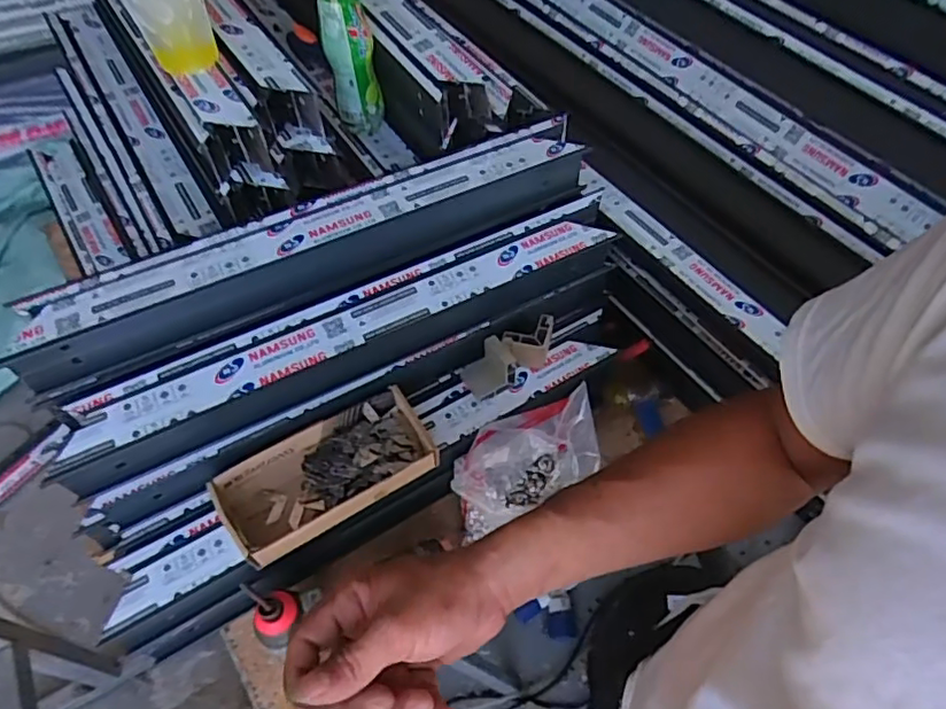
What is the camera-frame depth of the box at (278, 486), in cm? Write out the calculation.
Edge pixels: (226, 529), (419, 419)
Actual size across the line of sight ≈ 22.1 cm
Size in pixels = √((419 - 226)² + (529 - 419)²) = 222 px
Focal length ≈ 640 px
Depth = focal length × actual size / size in pixels = 640 × 22.1 / 222 = 63.7 cm
